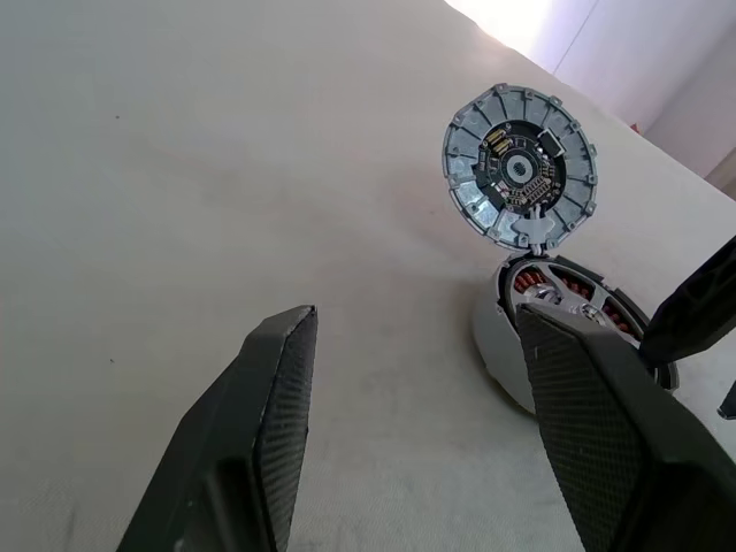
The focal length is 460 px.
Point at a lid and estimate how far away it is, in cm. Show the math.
Location: (518, 154)
Edges: (469, 104), (571, 231)
Span in pixels = sqrt((571 - 469)^2 + (231 - 104)^2) = 163 px
Physical span: about 7.7 cm
Depth = focal length * physical span / span in pixels = 460 * 7.7 / 163 = 21.7 cm
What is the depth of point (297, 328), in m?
0.09
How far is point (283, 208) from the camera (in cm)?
21.3
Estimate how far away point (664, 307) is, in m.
0.17
